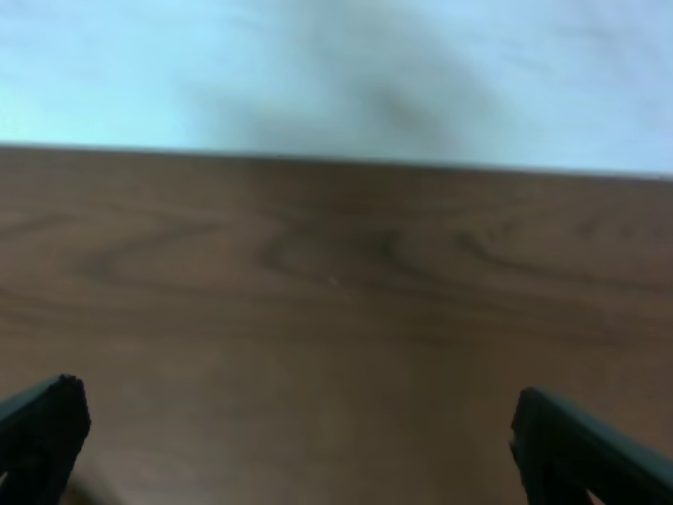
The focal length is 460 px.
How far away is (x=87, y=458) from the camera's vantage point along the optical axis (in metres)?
0.294

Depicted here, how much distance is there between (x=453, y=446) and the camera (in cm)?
33.8

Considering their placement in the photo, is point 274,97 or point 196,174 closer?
point 274,97

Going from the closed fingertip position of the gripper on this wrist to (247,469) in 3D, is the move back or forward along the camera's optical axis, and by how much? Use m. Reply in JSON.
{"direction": "forward", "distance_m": 0.215}

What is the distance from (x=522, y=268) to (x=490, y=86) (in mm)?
154

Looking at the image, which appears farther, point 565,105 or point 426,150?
point 426,150

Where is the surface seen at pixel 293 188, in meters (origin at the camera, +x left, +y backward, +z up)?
(0.037, -0.388, 0.055)

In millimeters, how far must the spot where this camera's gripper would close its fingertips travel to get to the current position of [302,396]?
249

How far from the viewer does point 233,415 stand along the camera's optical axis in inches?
12.59

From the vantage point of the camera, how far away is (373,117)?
353 millimetres

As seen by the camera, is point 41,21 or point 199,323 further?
point 199,323

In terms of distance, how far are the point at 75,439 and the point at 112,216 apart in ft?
0.988

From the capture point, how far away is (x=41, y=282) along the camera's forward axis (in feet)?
1.076

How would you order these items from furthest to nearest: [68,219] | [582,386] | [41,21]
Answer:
[582,386] > [68,219] > [41,21]

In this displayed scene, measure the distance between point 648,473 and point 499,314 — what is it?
0.326 meters

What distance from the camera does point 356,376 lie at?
34.4 centimetres

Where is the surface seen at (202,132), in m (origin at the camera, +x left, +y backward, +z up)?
(0.108, -0.359, 0.097)

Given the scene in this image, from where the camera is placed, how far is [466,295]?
0.380 meters

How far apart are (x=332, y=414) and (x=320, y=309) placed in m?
0.078

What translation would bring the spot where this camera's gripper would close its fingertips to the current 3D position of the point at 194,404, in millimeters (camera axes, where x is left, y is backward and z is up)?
(93, -223, -74)

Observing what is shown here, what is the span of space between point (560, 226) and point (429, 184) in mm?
120

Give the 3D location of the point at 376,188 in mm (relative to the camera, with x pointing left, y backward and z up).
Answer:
(-34, -401, 56)

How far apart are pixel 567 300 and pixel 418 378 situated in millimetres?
146

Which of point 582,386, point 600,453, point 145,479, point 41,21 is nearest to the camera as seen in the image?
point 600,453

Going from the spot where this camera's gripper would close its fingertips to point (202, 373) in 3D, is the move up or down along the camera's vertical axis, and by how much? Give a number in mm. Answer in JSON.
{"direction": "down", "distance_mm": 54}

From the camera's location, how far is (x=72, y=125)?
343 mm

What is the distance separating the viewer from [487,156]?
407 millimetres
